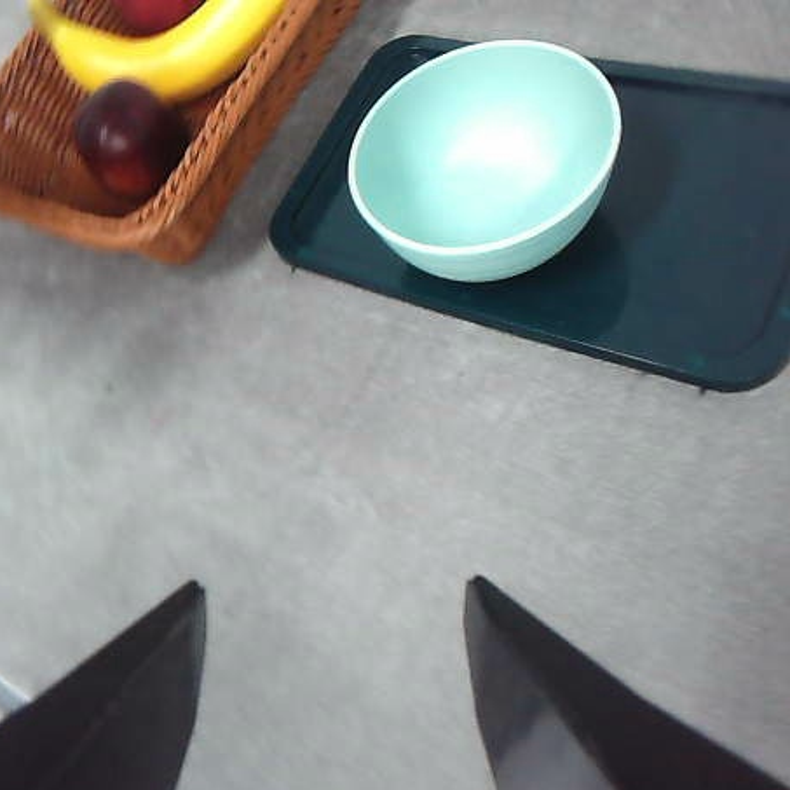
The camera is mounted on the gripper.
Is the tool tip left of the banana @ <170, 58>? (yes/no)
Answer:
No.
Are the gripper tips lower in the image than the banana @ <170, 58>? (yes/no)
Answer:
Yes.
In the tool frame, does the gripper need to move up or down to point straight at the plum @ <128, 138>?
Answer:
up
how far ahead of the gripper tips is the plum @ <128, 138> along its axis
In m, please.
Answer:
0.361
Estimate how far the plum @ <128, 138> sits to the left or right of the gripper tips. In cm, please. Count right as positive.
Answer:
-11.3
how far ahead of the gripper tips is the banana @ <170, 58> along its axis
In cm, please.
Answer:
41.6
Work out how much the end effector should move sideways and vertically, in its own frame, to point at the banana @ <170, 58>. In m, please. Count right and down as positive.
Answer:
[-0.097, -0.101]
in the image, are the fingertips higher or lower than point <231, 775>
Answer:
Higher.
